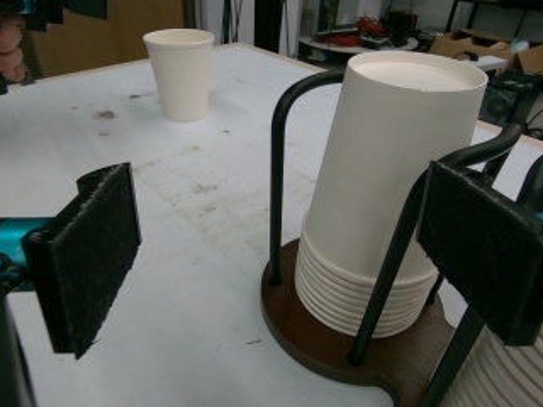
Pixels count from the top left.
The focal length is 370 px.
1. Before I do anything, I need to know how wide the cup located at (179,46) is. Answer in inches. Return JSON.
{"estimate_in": 2.4}
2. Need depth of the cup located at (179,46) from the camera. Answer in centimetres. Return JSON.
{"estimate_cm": 38.8}
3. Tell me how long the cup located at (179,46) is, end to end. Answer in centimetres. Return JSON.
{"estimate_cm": 11.1}
